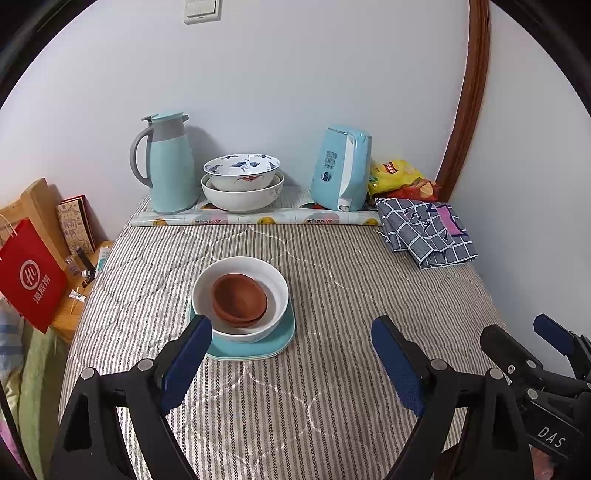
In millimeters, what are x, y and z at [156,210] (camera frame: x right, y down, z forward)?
(-334, -116, 482)

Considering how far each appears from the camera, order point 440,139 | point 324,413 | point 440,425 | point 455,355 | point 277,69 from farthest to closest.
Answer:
1. point 440,139
2. point 277,69
3. point 455,355
4. point 324,413
5. point 440,425

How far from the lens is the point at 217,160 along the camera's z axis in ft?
1.697

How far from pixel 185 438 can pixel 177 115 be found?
1.871ft

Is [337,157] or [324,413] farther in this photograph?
[337,157]

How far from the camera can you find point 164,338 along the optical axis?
28.4 centimetres

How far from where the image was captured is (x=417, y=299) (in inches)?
14.95

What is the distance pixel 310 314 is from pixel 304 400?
0.135m

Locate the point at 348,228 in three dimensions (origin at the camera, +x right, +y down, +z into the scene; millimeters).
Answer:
(132, -68, 514)

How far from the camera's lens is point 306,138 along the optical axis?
1.817ft

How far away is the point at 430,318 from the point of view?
350mm

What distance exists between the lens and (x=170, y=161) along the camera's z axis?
1.364 ft

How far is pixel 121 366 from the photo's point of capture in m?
0.234

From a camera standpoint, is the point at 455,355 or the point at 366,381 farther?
the point at 455,355

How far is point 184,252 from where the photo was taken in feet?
1.351

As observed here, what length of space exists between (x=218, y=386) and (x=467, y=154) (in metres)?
0.906

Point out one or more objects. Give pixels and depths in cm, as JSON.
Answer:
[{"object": "striped quilted tabletop", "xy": [332, 406], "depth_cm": 24.3}, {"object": "white bowl", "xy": [276, 297], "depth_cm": 29.8}, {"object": "thermos jug", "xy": [168, 164], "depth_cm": 41.7}, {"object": "teal plate", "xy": [279, 341], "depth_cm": 27.0}, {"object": "kettle", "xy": [341, 168], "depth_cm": 47.4}]

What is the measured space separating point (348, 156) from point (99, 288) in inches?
23.13
